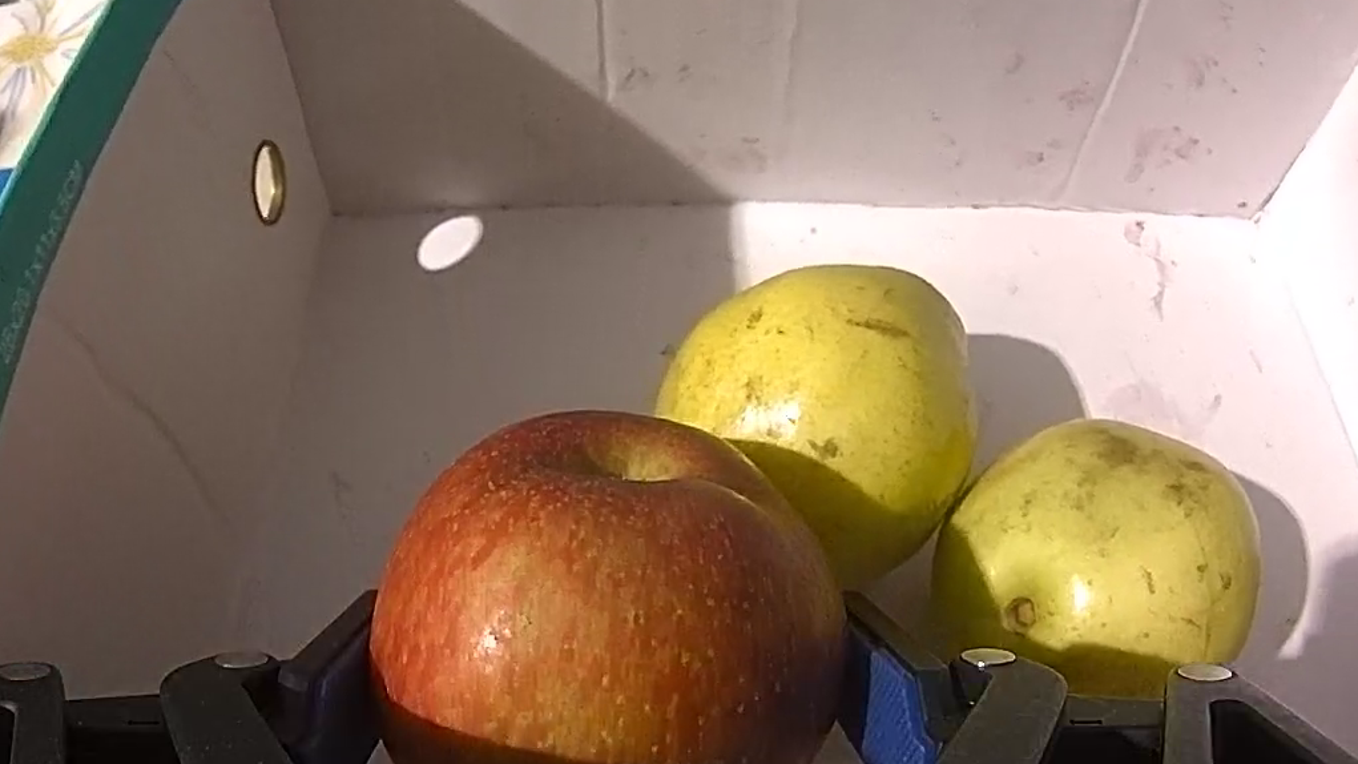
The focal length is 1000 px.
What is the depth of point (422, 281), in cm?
24.4
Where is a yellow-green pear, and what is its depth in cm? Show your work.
Pixel: (831, 376)
Opposite edges: (735, 295), (954, 497)
Size in the image = √((954 − 735)² + (497 − 295)²) = 298 px
Real size ≈ 5.4 cm
Depth = focal length × real size / size in the image = 1000 × 5.4 / 298 = 18.1 cm
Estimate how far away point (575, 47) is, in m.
0.216
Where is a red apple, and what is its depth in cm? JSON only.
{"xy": [609, 622], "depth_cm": 10.1}
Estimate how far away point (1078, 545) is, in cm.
14.5
